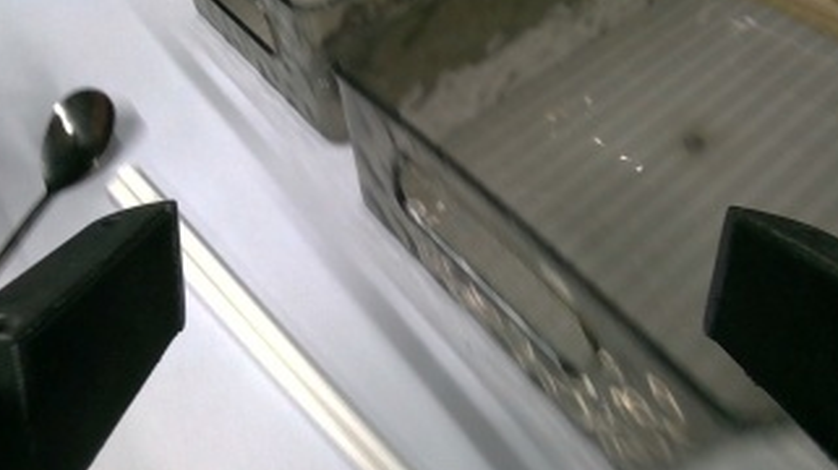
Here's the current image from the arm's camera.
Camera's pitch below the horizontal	58°
